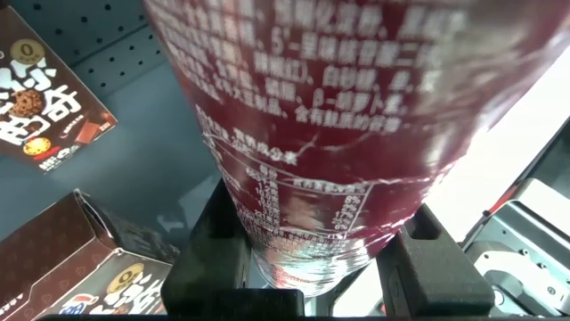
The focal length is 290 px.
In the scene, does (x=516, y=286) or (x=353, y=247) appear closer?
(x=353, y=247)

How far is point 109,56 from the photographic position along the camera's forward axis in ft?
0.995

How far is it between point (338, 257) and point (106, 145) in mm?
325

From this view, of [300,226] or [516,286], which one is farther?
[516,286]

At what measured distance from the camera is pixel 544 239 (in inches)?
15.67

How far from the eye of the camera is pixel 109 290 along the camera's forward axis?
14.7cm

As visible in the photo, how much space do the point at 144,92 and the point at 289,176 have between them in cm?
35.3

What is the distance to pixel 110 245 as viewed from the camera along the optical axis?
13.3 cm

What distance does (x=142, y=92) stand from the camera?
34.7cm

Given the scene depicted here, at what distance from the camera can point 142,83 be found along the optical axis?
34.6 cm

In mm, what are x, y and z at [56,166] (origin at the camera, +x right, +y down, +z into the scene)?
(-234, 2, 295)

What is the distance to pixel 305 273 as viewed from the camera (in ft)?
0.296

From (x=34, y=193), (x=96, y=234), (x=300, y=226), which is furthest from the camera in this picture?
(x=34, y=193)

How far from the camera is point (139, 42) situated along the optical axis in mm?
318

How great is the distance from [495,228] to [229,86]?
0.512m

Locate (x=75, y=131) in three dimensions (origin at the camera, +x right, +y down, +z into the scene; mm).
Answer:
(-206, -32, 284)

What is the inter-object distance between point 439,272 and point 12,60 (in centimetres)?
29.7

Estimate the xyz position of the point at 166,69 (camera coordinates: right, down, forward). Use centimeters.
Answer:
(-14.7, -11.8, 36.2)

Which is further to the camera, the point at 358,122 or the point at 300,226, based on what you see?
the point at 300,226

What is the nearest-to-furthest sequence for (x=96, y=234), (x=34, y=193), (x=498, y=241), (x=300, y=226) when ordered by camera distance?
(x=300, y=226), (x=96, y=234), (x=34, y=193), (x=498, y=241)

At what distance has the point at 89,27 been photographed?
0.273 metres

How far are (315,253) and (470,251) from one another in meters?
0.428
